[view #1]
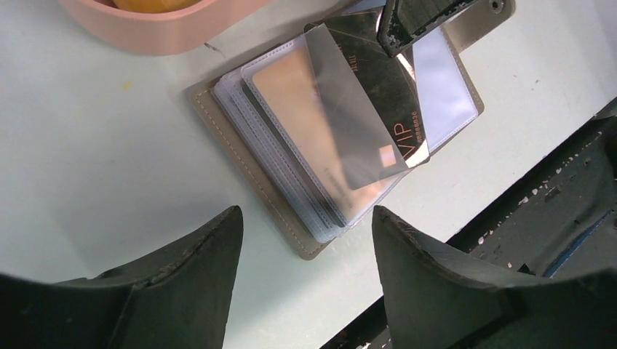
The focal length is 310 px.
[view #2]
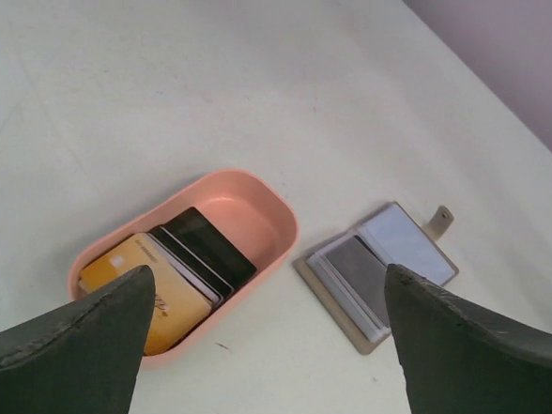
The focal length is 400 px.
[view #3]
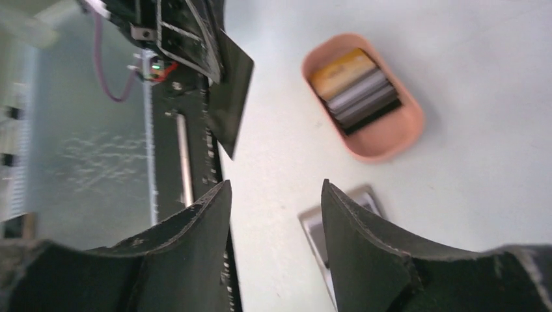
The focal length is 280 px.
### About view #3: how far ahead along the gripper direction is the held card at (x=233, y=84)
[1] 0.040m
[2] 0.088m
[2] 0.088m

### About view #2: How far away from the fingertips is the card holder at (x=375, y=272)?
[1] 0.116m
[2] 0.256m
[2] 0.256m

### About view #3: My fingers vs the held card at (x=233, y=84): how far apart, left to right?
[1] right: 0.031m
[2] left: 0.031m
[2] left: 0.031m

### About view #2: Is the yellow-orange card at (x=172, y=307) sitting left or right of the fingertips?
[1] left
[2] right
[1] left

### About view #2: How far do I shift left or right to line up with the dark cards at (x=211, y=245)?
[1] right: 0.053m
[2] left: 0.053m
[2] left: 0.053m

